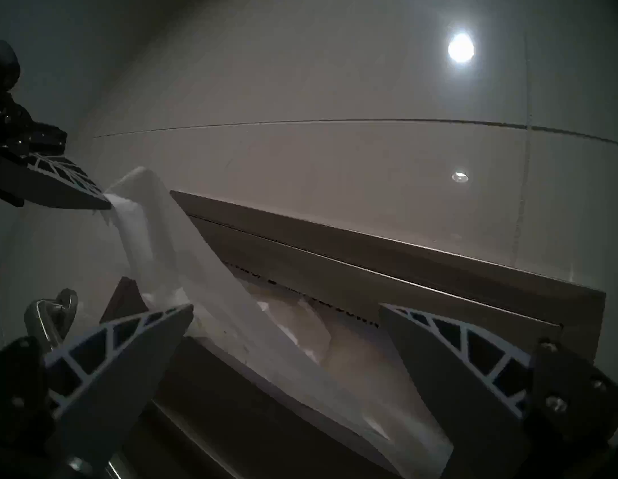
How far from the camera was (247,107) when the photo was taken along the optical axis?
14.79 inches

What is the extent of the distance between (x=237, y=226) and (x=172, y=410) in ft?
0.589

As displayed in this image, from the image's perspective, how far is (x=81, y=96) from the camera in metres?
0.921

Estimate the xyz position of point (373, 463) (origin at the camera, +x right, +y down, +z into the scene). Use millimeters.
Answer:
(39, 131, 147)

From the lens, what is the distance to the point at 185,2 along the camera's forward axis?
3.488 ft

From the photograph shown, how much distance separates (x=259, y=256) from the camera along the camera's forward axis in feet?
0.806

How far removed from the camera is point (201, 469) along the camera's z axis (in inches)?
7.31

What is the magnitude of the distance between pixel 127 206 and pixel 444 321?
0.201m

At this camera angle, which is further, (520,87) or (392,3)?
(392,3)

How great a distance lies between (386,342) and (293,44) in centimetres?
44.2

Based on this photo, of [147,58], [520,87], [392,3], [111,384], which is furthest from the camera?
[147,58]

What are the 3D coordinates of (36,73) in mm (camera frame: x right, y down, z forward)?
(-1038, -641, 752)

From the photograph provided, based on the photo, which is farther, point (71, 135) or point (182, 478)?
point (71, 135)

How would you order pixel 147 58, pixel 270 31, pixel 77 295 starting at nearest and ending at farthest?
pixel 77 295 → pixel 270 31 → pixel 147 58

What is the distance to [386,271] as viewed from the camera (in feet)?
0.631

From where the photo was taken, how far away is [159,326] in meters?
0.083

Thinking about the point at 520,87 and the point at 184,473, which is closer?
the point at 184,473

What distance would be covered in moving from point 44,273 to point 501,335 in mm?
757

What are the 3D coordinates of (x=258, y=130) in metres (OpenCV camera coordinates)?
(-0.063, -0.139, 0.339)

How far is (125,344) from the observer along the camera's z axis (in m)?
0.066

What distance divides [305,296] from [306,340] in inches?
1.32

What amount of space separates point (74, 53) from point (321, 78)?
1.202 metres

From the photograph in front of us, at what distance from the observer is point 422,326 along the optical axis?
0.085 m
